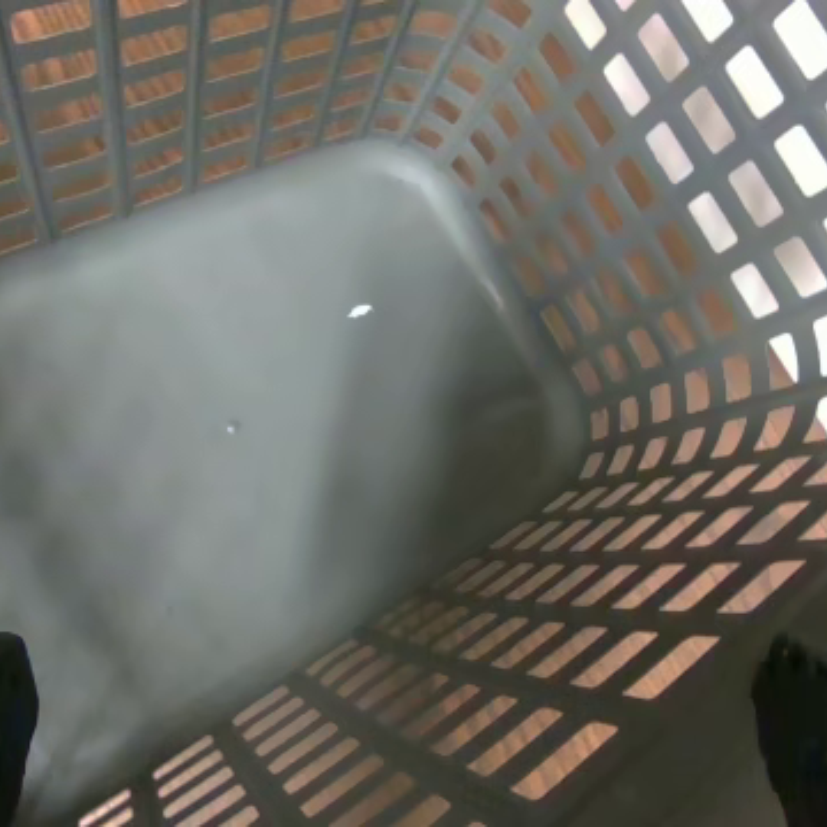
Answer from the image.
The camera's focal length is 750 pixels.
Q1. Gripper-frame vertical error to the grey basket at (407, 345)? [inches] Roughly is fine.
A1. The TCP, moving up or down in the gripper frame to center on the grey basket at (407, 345), needs to go 3 inches down.

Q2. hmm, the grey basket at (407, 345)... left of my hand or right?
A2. From the hand's current position, the grey basket at (407, 345) is to the right.

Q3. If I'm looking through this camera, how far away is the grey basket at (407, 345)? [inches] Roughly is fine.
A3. Looking through the camera, the grey basket at (407, 345) is about 15 inches away.

